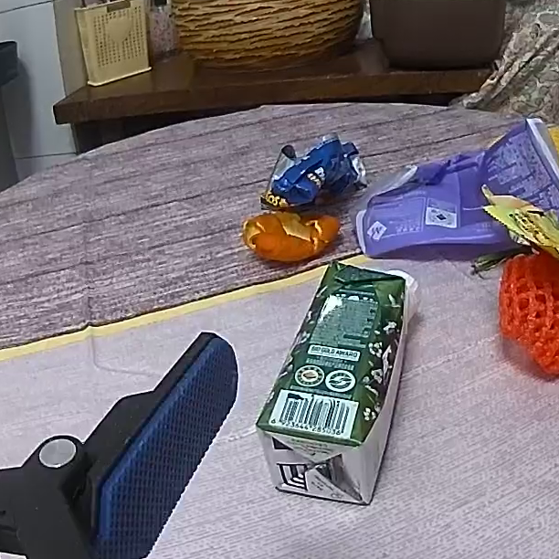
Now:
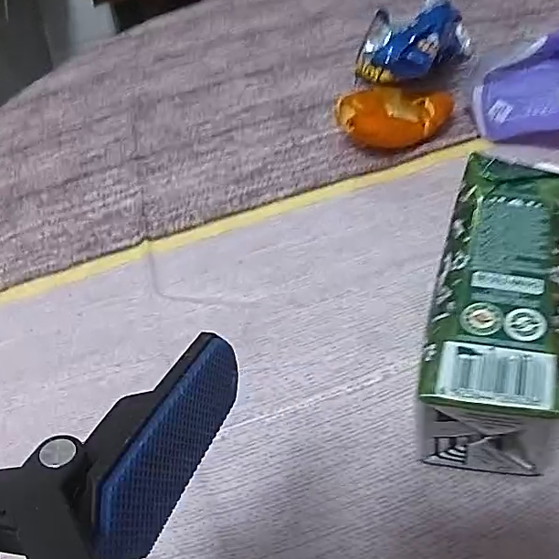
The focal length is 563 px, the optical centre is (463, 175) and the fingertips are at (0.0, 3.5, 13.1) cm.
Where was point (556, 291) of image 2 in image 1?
[371, 360]
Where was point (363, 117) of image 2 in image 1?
[265, 236]
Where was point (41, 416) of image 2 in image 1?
[0, 449]
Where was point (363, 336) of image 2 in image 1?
[246, 402]
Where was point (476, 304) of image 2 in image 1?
[307, 366]
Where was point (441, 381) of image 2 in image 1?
[274, 415]
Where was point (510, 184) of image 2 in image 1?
[353, 284]
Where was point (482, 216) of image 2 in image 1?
[327, 307]
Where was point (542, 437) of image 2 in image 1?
[371, 478]
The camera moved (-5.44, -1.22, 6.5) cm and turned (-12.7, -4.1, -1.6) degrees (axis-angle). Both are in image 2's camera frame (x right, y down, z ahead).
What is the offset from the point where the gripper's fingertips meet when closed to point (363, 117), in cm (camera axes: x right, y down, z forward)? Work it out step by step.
In image 1: (265, 236)
Lens distortion: too large to triangulate
Estimated depth ~ 31.4 cm
Right of the camera = (x - centre x) * depth / focal length = (363 - 463) * 31.4 / 563 = -5.6 cm
Down from the camera = (y - centre y) * depth / focal length = (117 - 175) * 31.4 / 563 = -3.2 cm
From the fingertips = (right, down, depth) - fingertips = (-5.6, -3.2, 31.4) - (0.0, 3.5, 13.1) = (-5.6, -6.7, 18.3) cm
Between the fingers? no
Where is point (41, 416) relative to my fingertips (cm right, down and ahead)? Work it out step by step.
In image 1: (0, 449)
Lens distortion: too large to triangulate
Estimated depth ~ 17.1 cm
Right of the camera ~ -17.8 cm
Down from the camera ~ 10.2 cm
From the fingertips = (right, down, depth) - fingertips = (-17.8, 10.2, 17.1) - (0.0, 3.5, 13.1) = (-17.8, 6.7, 4.0) cm
Between the fingers? no
